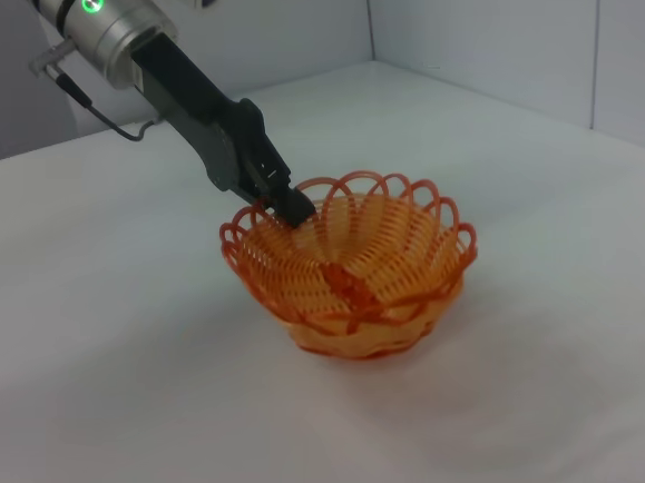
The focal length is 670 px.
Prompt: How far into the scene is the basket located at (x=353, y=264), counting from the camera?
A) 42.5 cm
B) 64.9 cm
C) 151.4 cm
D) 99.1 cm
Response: A

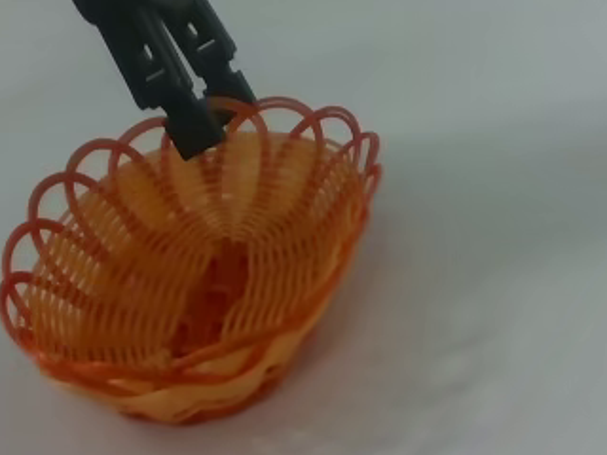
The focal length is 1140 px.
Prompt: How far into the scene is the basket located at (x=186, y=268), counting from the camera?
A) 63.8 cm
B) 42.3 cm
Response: B

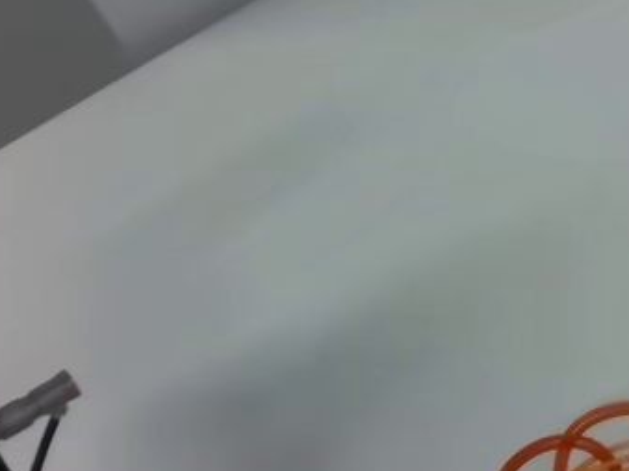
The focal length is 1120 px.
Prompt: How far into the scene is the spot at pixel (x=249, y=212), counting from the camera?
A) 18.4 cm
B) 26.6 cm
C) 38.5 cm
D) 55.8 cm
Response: D

